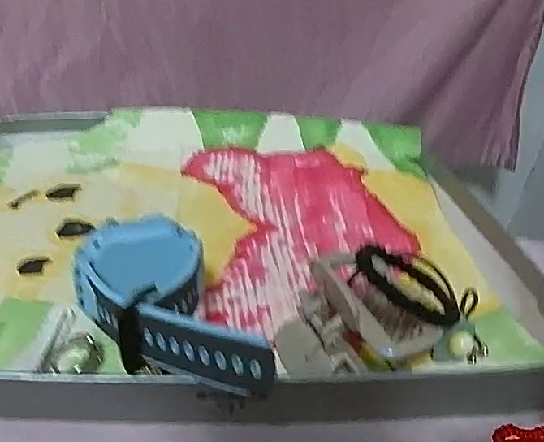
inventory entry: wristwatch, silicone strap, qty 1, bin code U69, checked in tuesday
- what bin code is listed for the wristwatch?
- bin code U69
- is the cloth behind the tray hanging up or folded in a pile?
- it's hanging up behind the tray.
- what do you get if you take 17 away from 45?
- taking 17 away from 45 leaves 28.
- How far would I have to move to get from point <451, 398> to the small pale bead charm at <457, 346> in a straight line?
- 3.3 cm
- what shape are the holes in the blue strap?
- small ovals
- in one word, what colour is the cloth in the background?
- purple
